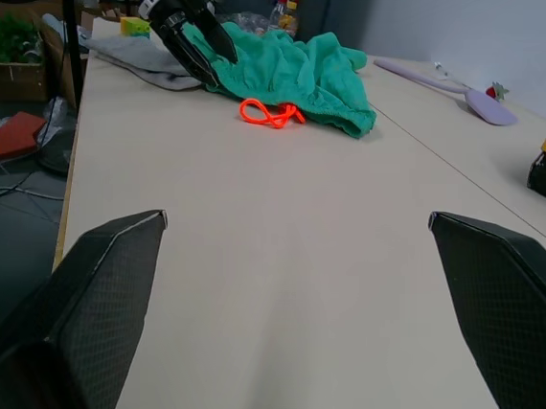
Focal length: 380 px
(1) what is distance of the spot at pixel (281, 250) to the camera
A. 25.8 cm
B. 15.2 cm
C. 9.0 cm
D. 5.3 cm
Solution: A.
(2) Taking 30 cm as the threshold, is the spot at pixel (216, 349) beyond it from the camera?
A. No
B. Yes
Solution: A.
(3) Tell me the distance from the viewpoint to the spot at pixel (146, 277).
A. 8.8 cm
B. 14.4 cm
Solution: A.
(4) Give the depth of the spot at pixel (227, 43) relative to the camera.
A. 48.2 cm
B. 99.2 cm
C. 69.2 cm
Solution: A.
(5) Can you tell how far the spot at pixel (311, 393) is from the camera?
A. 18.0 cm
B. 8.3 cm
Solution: A.
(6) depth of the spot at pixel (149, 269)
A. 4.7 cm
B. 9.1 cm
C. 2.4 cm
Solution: B.
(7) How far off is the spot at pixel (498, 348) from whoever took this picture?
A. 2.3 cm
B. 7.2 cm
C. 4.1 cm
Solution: B.
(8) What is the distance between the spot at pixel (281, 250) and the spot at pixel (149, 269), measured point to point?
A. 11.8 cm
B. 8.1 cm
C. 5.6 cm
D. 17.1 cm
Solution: D.
